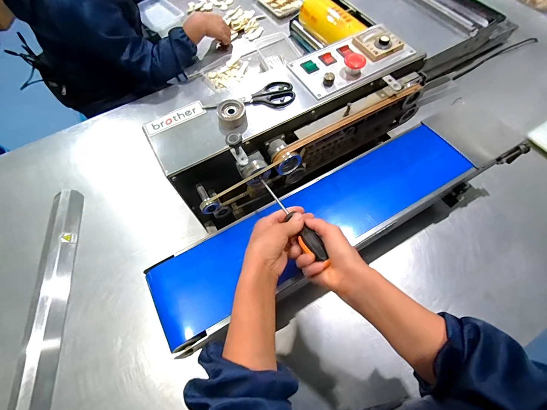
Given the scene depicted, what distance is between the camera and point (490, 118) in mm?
604

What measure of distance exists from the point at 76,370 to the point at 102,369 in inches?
2.26

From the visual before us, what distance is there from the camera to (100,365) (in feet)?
1.768

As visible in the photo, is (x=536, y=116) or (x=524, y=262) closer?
(x=524, y=262)

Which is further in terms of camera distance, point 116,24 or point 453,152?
point 116,24

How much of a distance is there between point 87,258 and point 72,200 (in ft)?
0.546

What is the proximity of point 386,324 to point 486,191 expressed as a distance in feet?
1.803

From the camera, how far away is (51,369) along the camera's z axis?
1.742 ft

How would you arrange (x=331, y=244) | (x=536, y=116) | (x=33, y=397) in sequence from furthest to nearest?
(x=536, y=116) → (x=33, y=397) → (x=331, y=244)

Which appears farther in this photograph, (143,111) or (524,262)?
(143,111)

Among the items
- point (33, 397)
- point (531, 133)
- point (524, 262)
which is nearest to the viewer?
point (33, 397)

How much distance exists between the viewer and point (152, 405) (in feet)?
1.654

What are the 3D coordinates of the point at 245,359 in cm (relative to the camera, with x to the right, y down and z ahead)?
(-3.2, 17.5, 30.3)

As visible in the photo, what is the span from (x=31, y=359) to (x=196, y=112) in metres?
0.579

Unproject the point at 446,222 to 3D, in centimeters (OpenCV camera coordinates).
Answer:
(41.7, 4.3, 64.3)

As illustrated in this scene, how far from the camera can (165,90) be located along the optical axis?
88.5cm

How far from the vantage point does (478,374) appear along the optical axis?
273 millimetres

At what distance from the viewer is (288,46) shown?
89.1 centimetres

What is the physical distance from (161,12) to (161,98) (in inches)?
18.54

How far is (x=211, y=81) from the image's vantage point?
874mm

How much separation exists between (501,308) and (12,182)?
1227mm

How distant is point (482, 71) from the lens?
852 millimetres

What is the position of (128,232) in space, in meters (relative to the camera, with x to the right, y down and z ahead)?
(-0.374, 0.071, 0.692)
